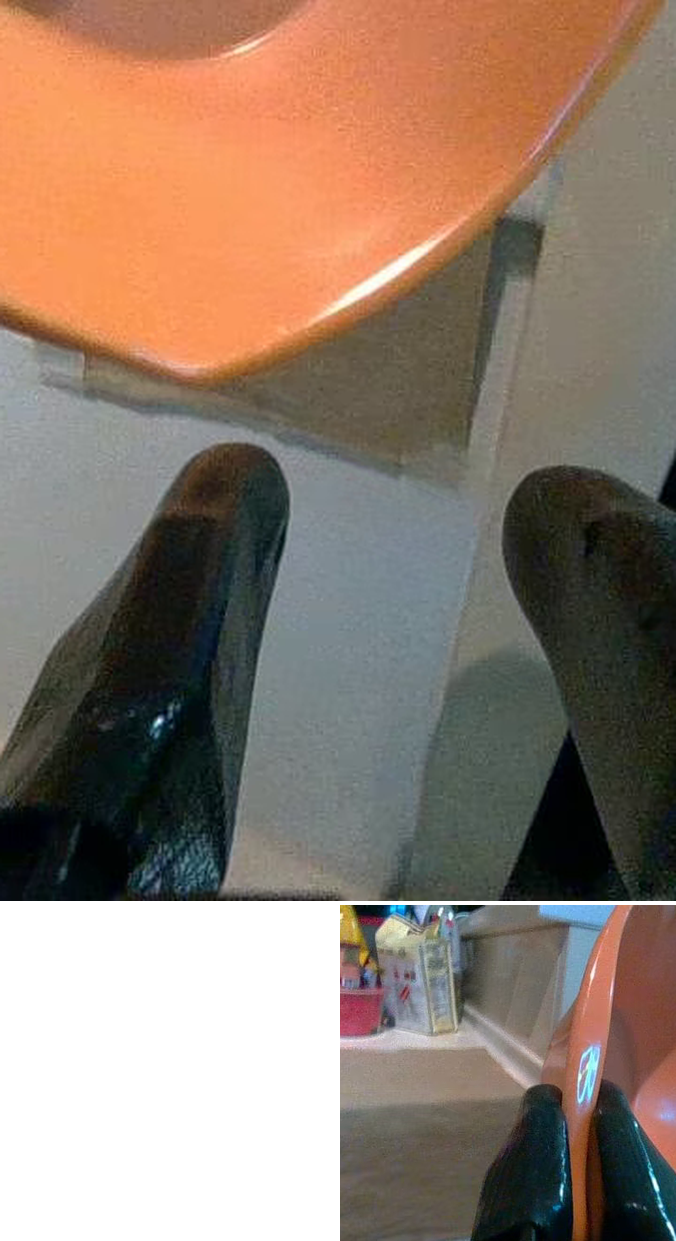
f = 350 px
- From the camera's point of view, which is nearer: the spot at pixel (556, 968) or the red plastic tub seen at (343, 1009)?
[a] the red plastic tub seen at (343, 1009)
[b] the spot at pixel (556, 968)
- b
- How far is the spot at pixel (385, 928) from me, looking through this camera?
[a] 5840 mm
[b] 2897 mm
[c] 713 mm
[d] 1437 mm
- c
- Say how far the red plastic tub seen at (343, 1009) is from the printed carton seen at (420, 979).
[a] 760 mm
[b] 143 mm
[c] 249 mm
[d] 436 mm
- b
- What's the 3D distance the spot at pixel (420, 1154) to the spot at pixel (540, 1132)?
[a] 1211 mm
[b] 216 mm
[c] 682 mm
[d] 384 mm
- d
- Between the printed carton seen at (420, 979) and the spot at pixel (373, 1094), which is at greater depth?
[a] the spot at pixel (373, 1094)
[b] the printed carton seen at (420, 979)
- b
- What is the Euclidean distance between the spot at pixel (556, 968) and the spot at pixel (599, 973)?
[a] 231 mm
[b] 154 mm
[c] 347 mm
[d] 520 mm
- c
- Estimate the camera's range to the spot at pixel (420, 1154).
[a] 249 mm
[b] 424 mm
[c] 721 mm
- b
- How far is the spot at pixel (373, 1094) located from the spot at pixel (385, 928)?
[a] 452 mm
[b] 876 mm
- a
